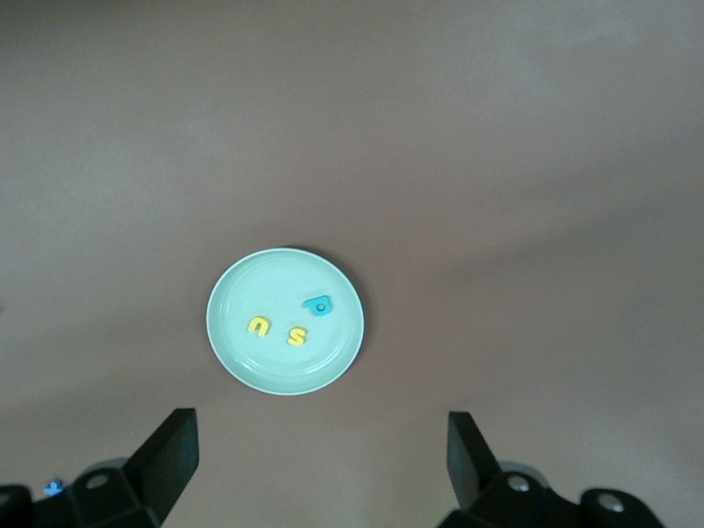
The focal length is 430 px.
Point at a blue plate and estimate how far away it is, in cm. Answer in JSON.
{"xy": [284, 318], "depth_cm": 55.9}
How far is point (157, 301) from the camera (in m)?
0.553
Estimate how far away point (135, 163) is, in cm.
50.9
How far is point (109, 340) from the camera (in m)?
0.564
